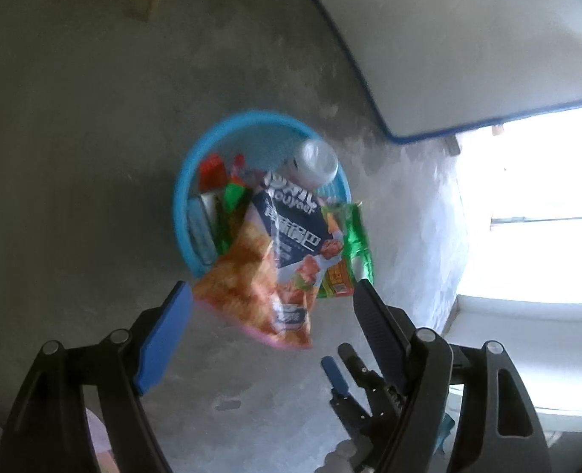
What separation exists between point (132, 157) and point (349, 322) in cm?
66.8

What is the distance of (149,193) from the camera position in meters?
0.406

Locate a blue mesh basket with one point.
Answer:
[183, 203]

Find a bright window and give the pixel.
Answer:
(537, 203)

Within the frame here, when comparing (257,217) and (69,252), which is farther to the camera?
(69,252)

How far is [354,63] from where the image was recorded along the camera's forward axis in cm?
70.0

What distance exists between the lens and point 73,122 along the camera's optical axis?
309 millimetres

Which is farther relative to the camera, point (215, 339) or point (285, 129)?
point (215, 339)

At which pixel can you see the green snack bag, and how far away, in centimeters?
(347, 245), 32.7 centimeters

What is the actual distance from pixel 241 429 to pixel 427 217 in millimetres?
966

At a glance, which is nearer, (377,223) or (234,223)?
(234,223)

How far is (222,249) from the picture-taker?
0.888 feet

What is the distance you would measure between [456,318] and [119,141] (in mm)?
1717

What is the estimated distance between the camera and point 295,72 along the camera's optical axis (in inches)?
22.67

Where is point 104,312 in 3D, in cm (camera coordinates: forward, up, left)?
(36.2, -14.2, 32.5)

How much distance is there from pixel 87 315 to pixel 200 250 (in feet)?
0.998

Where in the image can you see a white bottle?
[315,160]

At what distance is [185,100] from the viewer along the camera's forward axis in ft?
1.410

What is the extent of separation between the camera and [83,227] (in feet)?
1.117

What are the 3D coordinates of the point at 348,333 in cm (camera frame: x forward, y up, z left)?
(70.6, -27.7, -16.7)

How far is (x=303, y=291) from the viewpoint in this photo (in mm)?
279
